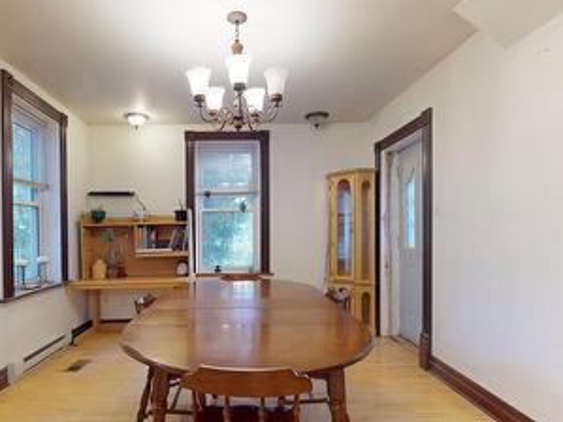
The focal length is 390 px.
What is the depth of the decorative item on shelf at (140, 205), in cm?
482.0
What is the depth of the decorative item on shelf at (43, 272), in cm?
401.2
